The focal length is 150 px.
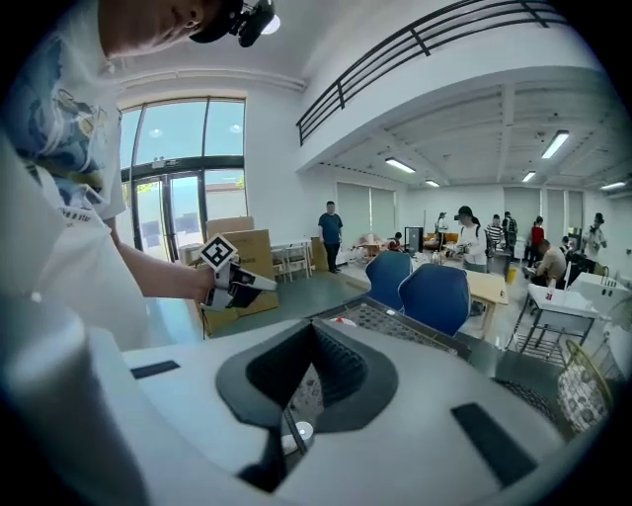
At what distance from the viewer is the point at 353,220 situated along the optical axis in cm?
430.3

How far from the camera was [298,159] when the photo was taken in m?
2.974

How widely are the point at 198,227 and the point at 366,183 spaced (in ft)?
15.094

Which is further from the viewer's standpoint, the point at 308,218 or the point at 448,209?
the point at 448,209

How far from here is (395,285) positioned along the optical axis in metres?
1.041

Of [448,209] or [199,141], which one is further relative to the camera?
[448,209]

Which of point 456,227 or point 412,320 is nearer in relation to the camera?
point 412,320

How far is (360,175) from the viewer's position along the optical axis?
4186 mm

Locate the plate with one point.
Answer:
(343, 320)

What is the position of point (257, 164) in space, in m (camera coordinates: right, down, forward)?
(-1.267, -1.759, 2.778)

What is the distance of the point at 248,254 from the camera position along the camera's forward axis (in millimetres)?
1624

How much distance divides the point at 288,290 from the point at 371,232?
347.9cm

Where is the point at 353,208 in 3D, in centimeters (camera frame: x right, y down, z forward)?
(103.7, -118.9, 425.9)

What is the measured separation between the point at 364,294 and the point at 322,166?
11.042 ft

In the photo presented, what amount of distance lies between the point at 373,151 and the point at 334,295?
2.911 m

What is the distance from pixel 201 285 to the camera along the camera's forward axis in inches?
10.12

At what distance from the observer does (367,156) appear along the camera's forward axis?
9.686ft

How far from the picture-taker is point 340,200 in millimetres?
3997
